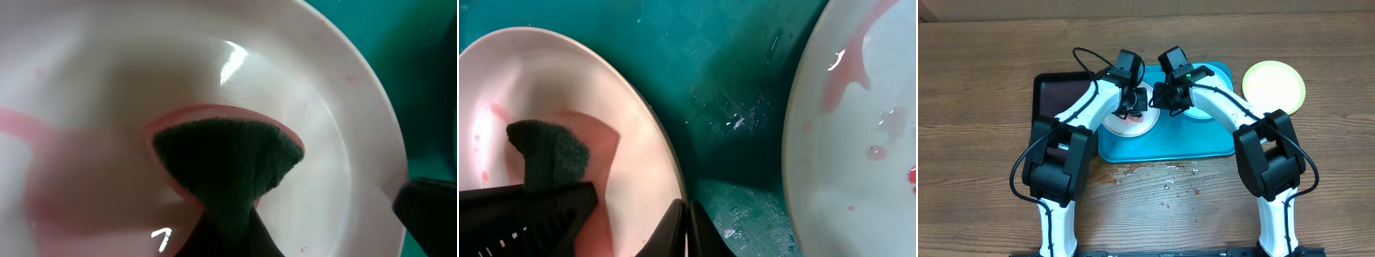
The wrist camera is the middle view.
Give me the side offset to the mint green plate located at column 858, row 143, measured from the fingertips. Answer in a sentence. The left/right gap between the gripper fingers and the mint green plate located at column 858, row 143 measures 6.5 centimetres right.
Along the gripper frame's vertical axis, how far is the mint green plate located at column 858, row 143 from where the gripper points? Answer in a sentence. Seen from the wrist camera, the mint green plate located at column 858, row 143 sits off the gripper axis vertically, at 3.0 centimetres up.
